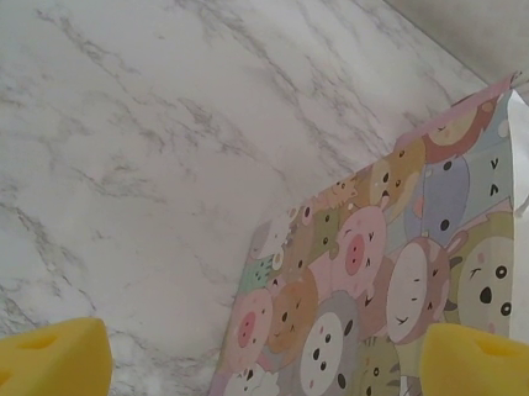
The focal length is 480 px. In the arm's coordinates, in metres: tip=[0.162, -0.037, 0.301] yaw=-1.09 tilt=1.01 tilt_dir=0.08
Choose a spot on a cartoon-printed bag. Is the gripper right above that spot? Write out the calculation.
Cartoon-printed bag: at (400, 249)
Going straight down, the gripper lands at: (44, 373)
Offset right in the picture ≈ 0.142 m
Offset up in the picture ≈ 0.064 m
Picture right, in the arm's axes = (cos(yaw), sin(yaw)) = (cos(-1.09), sin(-1.09)) = (0.462, -0.887)
Picture up, in the arm's axes = (-sin(yaw), cos(yaw)) = (0.887, 0.462)
Move = offset right × picture right + offset up × picture up = 0.142 × (0.462, -0.887) + 0.064 × (0.887, 0.462) = (0.122, -0.096) m
Goal = tip + move = (0.162, -0.037) + (0.122, -0.096) = (0.284, -0.133) m
Distance to move = √(0.122² + (-0.096)²) = 0.155 m
Lined up (within 0.02 m)? 0.155 ≥ 0.02, so no
